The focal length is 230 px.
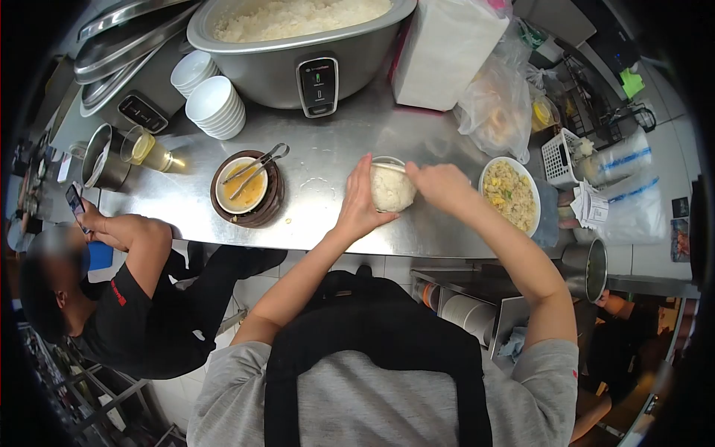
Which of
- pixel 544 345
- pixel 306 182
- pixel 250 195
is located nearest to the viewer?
pixel 544 345

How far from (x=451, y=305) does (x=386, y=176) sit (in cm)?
61.2

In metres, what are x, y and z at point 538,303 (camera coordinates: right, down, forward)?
(0.250, 0.098, 0.231)

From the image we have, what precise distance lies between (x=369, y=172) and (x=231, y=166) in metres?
0.27

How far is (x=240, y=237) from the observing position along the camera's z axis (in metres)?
0.43

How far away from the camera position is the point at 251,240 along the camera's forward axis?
43.2 cm

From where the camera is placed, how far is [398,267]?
1.26m

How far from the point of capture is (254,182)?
1.303ft

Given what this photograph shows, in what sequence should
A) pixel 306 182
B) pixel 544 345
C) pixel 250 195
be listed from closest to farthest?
1. pixel 544 345
2. pixel 250 195
3. pixel 306 182

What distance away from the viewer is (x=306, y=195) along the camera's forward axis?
44.9 cm

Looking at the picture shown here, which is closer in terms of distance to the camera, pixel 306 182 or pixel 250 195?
pixel 250 195

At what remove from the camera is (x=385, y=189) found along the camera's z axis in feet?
1.27

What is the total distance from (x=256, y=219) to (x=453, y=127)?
1.700 ft

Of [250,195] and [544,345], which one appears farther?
[250,195]

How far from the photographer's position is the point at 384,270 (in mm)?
1270

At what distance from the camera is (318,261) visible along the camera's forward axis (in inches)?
13.93

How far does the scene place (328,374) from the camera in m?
0.17

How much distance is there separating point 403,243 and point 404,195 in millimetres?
265

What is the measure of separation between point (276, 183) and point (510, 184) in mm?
495

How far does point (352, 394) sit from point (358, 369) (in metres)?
0.03

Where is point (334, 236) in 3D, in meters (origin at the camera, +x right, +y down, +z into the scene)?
(-0.039, 0.006, 0.377)

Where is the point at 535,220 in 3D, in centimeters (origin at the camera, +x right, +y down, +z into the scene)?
(44.4, -2.9, 44.4)
